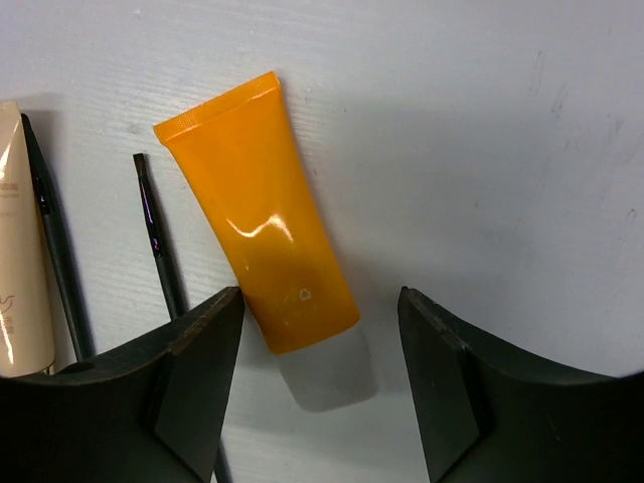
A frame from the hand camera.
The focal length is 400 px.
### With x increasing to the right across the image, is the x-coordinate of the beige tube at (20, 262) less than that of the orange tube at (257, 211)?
Yes.

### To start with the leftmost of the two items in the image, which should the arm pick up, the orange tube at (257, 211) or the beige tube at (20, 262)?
The beige tube.

